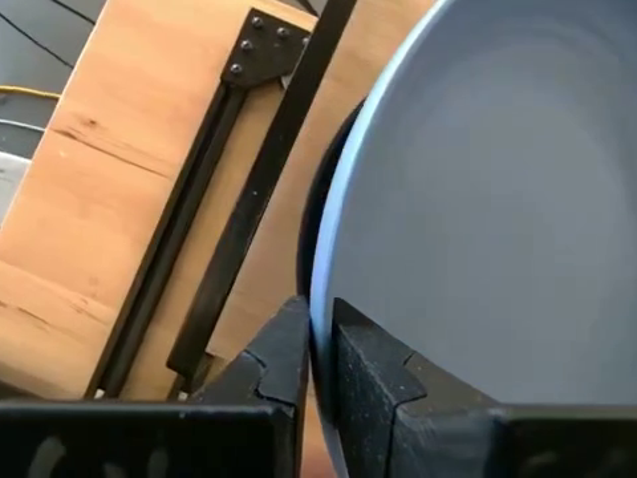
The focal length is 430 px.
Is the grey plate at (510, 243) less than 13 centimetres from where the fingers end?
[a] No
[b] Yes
b
